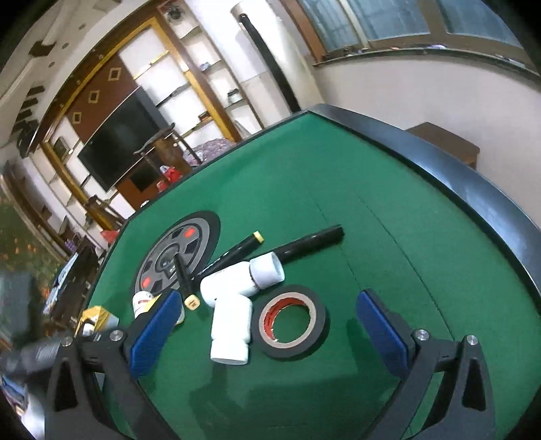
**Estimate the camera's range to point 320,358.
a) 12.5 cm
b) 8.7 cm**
a

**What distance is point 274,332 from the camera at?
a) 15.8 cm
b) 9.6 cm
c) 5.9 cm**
a

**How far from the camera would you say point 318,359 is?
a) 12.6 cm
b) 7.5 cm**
a

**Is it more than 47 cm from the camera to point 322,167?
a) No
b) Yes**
a

